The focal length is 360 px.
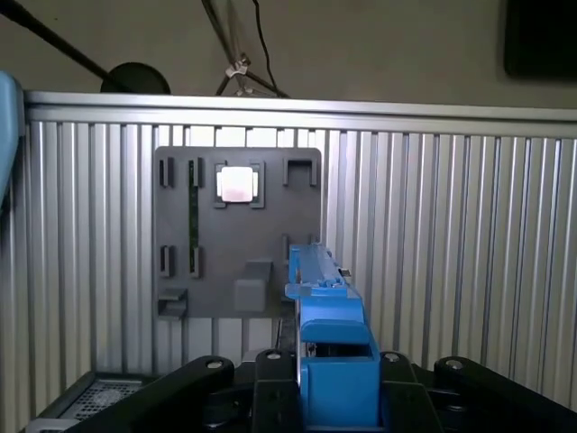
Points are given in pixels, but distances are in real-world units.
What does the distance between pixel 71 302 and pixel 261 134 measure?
322mm

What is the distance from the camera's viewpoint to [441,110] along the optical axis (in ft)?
1.475

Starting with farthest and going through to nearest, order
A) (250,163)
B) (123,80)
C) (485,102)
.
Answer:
(485,102)
(123,80)
(250,163)

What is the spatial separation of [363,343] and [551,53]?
5.007 feet

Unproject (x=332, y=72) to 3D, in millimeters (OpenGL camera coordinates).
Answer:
(154, 518, -1238)

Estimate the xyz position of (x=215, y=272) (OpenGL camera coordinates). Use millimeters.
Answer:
(-91, -64, -446)

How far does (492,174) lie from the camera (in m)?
0.457

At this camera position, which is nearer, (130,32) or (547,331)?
(547,331)

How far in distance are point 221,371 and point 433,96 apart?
53.31 inches

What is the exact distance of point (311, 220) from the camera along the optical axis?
447 millimetres

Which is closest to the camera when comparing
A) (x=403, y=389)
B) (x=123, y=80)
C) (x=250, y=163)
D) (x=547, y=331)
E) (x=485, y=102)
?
(x=403, y=389)

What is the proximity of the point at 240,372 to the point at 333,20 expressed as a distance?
4.461 ft

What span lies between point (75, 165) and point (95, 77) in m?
0.983

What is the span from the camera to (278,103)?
44.5 centimetres

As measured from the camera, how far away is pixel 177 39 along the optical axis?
48.10 inches

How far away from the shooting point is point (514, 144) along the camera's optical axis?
1.502 ft

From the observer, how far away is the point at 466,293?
18.22 inches

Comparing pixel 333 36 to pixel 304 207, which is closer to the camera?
pixel 304 207

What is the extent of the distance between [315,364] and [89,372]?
457 millimetres

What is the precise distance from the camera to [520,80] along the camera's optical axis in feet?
4.118

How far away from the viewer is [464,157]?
45.8cm

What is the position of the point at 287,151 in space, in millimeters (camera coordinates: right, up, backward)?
(-1, 87, -441)

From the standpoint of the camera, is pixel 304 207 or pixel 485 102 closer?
pixel 304 207
